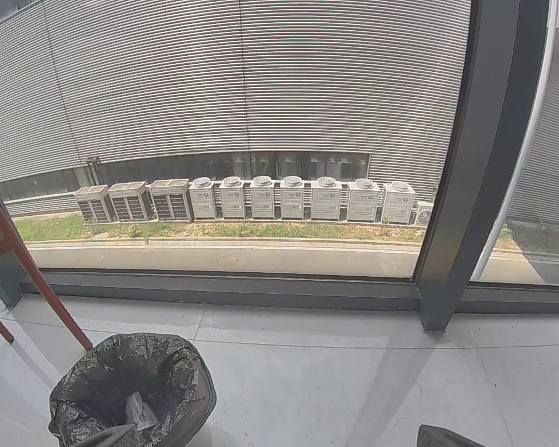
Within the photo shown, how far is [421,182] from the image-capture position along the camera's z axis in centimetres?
72.0

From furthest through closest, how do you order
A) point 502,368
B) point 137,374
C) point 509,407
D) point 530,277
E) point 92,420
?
point 530,277, point 502,368, point 509,407, point 137,374, point 92,420

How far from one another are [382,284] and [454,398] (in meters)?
0.384

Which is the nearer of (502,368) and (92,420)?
(92,420)

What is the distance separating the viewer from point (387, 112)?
2.140ft

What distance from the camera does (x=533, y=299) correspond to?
30.28 inches

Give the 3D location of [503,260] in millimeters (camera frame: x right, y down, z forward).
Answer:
(715, 86, 803)

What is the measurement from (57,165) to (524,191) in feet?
4.410

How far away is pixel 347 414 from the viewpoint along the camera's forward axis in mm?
540

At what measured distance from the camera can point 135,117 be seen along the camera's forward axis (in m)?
0.692

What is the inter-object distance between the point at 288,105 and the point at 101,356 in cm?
63.1

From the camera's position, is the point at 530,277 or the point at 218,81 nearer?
the point at 218,81

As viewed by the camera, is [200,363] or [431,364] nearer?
[200,363]

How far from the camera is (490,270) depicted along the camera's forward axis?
0.824 metres

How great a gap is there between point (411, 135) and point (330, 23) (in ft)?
1.008

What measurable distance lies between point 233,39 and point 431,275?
2.461ft

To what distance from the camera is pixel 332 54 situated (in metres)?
0.606

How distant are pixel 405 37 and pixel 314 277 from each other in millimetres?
665

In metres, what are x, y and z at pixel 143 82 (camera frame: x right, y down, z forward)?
(-0.316, -0.344, 0.651)

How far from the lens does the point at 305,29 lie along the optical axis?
1.919 feet

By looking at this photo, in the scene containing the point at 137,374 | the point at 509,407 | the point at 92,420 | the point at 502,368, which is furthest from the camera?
the point at 502,368

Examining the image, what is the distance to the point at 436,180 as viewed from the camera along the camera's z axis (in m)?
0.713

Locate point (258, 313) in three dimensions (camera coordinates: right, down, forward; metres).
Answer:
(-0.060, 0.258, 0.826)
